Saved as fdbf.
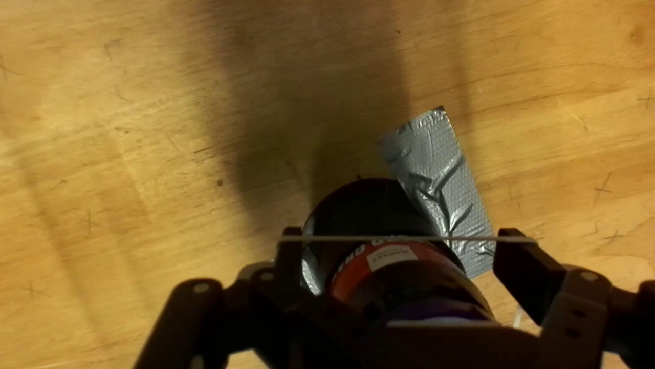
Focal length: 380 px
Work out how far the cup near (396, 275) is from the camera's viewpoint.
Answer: About 15.9 centimeters.
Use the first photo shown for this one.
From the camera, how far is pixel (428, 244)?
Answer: About 19.0 centimeters.
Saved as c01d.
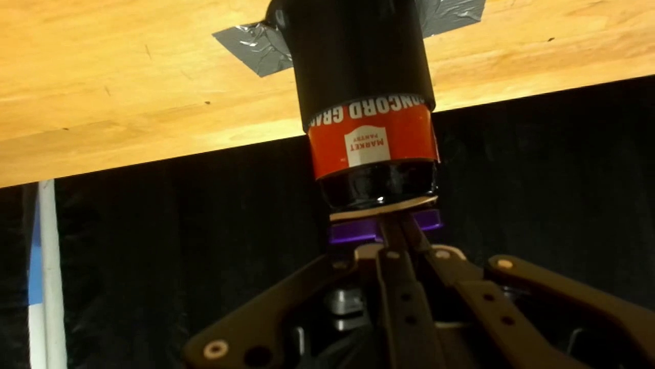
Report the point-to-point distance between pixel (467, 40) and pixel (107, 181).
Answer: About 75.1 centimeters.
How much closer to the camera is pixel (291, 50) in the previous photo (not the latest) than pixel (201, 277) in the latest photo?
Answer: 50.1 centimeters.
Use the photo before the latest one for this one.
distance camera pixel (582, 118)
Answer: About 25.2 centimeters.
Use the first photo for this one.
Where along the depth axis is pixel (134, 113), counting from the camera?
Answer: About 23.5 centimeters.
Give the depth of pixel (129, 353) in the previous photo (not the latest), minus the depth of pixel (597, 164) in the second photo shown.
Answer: -39.8 centimeters.
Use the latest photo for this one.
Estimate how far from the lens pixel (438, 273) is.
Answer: About 11.8 centimeters.
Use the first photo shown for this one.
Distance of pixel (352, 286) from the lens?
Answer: About 17.1 centimeters.
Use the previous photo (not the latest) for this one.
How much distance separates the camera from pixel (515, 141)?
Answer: About 25.4 centimeters.
